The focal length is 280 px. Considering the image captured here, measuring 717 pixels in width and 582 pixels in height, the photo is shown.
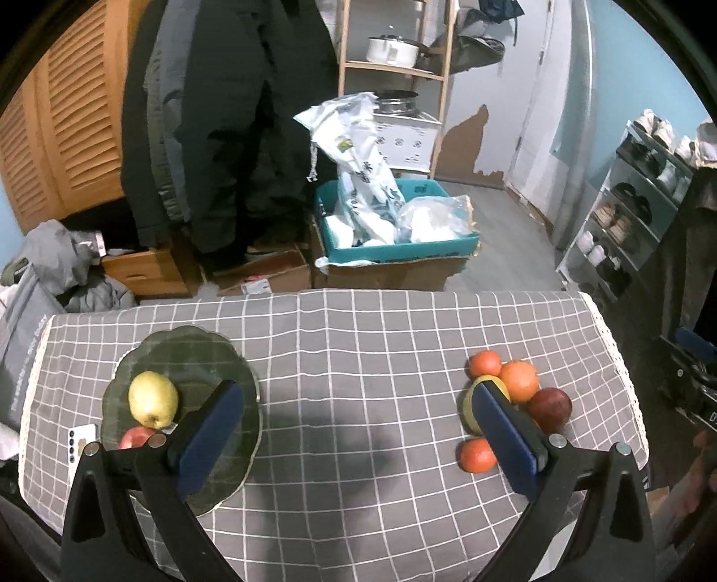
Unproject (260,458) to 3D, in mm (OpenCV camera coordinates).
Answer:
(-107, 175, 259)

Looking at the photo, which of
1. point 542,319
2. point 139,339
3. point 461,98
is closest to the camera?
point 139,339

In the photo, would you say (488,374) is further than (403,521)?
Yes

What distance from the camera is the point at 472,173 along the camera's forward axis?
5.252 feet

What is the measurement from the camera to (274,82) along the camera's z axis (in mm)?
397

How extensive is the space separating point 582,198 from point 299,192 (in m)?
1.48

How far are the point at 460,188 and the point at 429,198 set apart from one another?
1.26m

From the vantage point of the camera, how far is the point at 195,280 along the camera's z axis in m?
0.83

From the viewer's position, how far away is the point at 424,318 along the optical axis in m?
0.40

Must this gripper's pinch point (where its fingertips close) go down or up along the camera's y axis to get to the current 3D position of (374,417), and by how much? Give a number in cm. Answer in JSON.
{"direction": "down", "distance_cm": 10.1}

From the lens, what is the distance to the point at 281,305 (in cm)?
38.3

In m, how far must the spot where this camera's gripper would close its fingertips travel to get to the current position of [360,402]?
0.20

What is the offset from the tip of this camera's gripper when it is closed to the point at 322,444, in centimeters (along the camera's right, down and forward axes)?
(-3.6, 11.8, 13.5)

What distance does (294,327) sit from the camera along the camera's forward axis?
0.36m

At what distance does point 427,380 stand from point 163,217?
0.64m

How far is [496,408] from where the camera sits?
0.275ft

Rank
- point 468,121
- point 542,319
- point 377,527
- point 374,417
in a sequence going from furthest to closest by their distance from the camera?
point 468,121
point 542,319
point 374,417
point 377,527

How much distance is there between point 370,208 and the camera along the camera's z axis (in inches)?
22.88

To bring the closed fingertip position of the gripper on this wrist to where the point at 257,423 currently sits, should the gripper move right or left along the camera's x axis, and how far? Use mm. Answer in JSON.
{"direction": "left", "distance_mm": 105}

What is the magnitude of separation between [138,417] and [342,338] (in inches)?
11.31

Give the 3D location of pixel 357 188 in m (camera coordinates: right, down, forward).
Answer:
(0.002, -0.239, 0.545)

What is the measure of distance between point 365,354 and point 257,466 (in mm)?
197

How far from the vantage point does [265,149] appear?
52.7 cm

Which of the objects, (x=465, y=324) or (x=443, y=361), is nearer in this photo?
(x=443, y=361)

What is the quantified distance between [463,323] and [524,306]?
13.6 centimetres

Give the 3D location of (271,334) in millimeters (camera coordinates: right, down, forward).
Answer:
(-117, 44, 362)

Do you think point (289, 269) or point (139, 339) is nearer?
point (139, 339)
